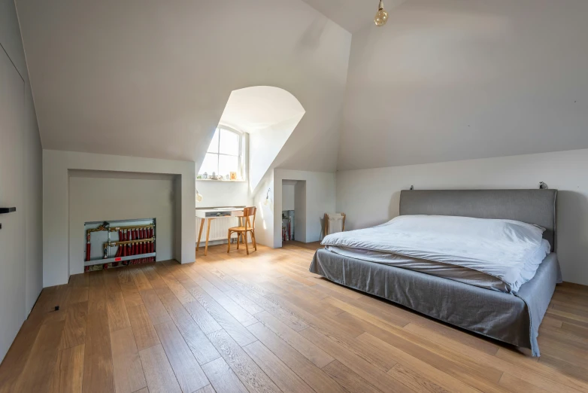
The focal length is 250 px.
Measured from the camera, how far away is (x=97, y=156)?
3137 millimetres

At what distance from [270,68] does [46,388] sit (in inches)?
124

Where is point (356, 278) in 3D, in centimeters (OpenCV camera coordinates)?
(69, 91, 276)

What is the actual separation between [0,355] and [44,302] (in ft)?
3.73

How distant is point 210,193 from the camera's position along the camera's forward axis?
4.79 m

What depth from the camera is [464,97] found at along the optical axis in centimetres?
308

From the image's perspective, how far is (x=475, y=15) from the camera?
231 centimetres

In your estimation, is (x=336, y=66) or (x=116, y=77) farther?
(x=336, y=66)

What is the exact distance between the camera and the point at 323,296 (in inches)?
104

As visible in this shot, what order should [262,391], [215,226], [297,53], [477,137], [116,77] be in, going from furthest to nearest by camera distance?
1. [215,226]
2. [477,137]
3. [297,53]
4. [116,77]
5. [262,391]

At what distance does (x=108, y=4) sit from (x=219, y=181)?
125 inches

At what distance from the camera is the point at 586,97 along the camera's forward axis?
8.28ft

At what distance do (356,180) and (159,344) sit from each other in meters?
4.48

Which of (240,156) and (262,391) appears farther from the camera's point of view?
(240,156)

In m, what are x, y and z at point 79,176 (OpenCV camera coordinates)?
(-2.85, -0.26, 3.29)

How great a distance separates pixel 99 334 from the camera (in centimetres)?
191

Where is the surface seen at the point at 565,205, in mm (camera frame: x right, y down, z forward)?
(3358, 116, 3057)

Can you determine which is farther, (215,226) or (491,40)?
(215,226)

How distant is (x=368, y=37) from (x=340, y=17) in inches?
17.9

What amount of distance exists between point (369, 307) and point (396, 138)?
284cm

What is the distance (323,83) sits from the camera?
135 inches

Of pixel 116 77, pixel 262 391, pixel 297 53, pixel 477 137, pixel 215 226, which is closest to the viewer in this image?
pixel 262 391

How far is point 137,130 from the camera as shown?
9.90 feet
